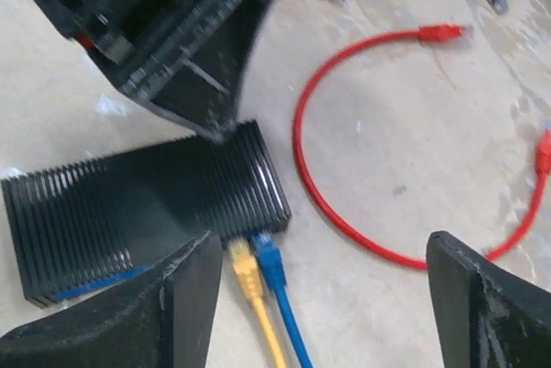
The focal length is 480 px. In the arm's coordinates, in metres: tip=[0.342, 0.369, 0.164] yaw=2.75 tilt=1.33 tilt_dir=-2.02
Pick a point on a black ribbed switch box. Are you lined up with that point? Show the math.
Black ribbed switch box: at (102, 212)
Spot straight below the gripper: (273, 353)
Gap right in the image ≈ -0.096 m
Gap up in the image ≈ 0.063 m
Image right, in the arm's axes = (cos(yaw), sin(yaw)) = (cos(2.75), sin(2.75)) = (-0.924, 0.382)
Image up, in the arm's axes = (-sin(yaw), cos(yaw)) = (-0.382, -0.924)
Move = gap right · image right + gap up · image up = -0.096 · (-0.924, 0.382) + 0.063 · (-0.382, -0.924) = (0.065, -0.095) m
Goal = tip + move = (0.342, 0.369) + (0.065, -0.095) = (0.407, 0.274) m
Distance to move = √(0.065² + (-0.095)²) = 0.115 m
Lined up (within 0.02 m)? 0.115 ≥ 0.02, so no
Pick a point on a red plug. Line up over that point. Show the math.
Red plug: at (546, 153)
Spot straight below the gripper: (273, 353)
Gap right in the image ≈ 0.191 m
Gap up in the image ≈ 0.145 m
Image right, in the arm's axes = (cos(yaw), sin(yaw)) = (cos(2.75), sin(2.75)) = (-0.924, 0.382)
Image up, in the arm's axes = (-sin(yaw), cos(yaw)) = (-0.382, -0.924)
Move = gap right · image right + gap up · image up = 0.191 · (-0.924, 0.382) + 0.145 · (-0.382, -0.924) = (-0.232, -0.061) m
Goal = tip + move = (0.342, 0.369) + (-0.232, -0.061) = (0.110, 0.308) m
Distance to move = √((-0.232)² + (-0.061)²) = 0.240 m
Lined up already (within 0.02 m)? 0.240 ≥ 0.02, so no
